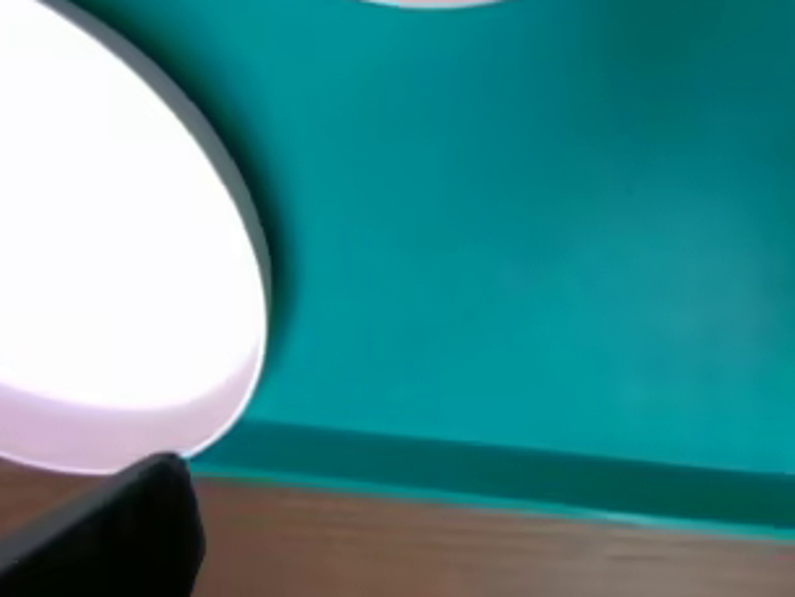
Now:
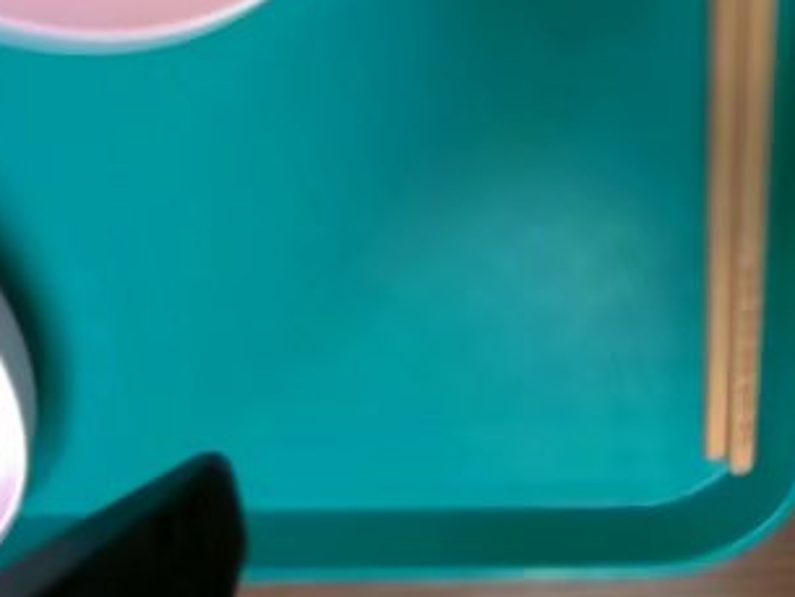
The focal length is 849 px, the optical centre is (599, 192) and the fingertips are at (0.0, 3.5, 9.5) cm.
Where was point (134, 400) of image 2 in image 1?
[347, 324]
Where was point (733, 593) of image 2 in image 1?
out of view
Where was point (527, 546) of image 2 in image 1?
[671, 497]
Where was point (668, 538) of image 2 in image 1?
out of view
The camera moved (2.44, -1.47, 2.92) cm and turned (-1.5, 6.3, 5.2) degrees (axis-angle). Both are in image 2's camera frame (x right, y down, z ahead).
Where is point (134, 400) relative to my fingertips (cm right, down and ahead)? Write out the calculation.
Match in image 1: (347, 324)
Lens distortion: small
Corrected for the turn = (347, 324) rotated by (1.5, -6.3, -5.2) degrees = (256, 333)
Disparity in x = 256 - 134 = 122 px
Pixels from centre = 256 - 599 = -343 px
Depth = (focal length * move right - pixels from centre * move ahead) / disparity = (849 * 2.44 - (-343) * 2.92) / 122 = (2071.56 - (-1001.56)) / 122 = 3073.12 / 122 = 25.2 cm
Right of the camera: about -14.0 cm
Down from the camera: about 6.2 cm
Offset = (right, down, depth) - fingertips = (-14.0, 6.2, 25.2) - (0.0, 3.5, 9.5) = (-14.0, 2.7, 15.7) cm
Would closing now pinch that exact spot? no
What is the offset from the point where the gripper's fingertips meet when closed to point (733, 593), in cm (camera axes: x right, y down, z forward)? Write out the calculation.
Match in image 1: out of view, so can't triangulate
Depth: about 28.5 cm
Right of the camera = (x - centre x) * depth / focal length = (733 - 599) * 28.5 / 849 = 4.5 cm
Down from the camera = (y - centre y) * depth / focal length = (593 - 192) * 28.5 / 849 = 13.5 cm
Offset = (right, down, depth) - fingertips = (4.5, 13.5, 28.5) - (0.0, 3.5, 9.5) = (4.5, 10.0, 19.0) cm
Would closing now pinch that exact spot? no
